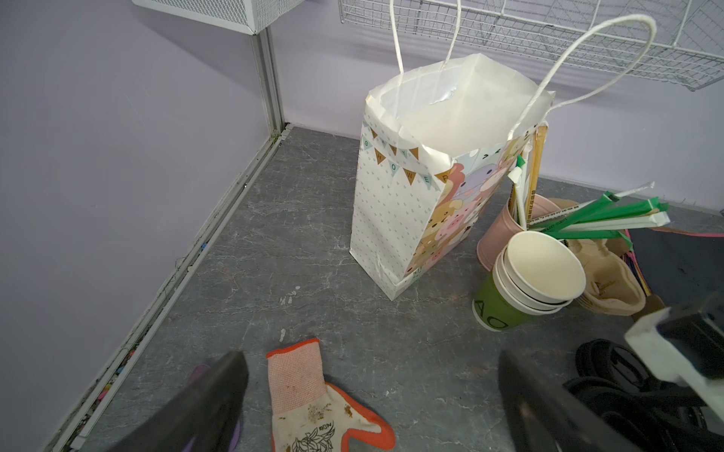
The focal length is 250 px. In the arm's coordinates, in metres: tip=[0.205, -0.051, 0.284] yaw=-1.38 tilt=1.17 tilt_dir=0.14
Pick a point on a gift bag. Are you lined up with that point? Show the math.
Gift bag: at (394, 202)
Where the gripper would land if lowered straight down: (338, 422)
Error right in the image ~ 0.045 m
Error up in the image ~ 0.177 m
Image right, in the arm's axes = (cos(yaw), sin(yaw)) = (cos(-1.38), sin(-1.38)) = (0.190, -0.982)
Image up, in the arm's axes = (-sin(yaw), cos(yaw)) = (0.982, 0.190)
Move = error right * image right + error up * image up = 0.045 * (0.190, -0.982) + 0.177 * (0.982, 0.190) = (0.182, -0.011) m
New position = tip + move = (0.205, -0.051) + (0.182, -0.011) = (0.387, -0.062) m
Distance to move = sqrt(0.182**2 + (-0.011)**2) = 0.182 m
Lined up (within 0.02 m)? 0.182 >= 0.02, so no
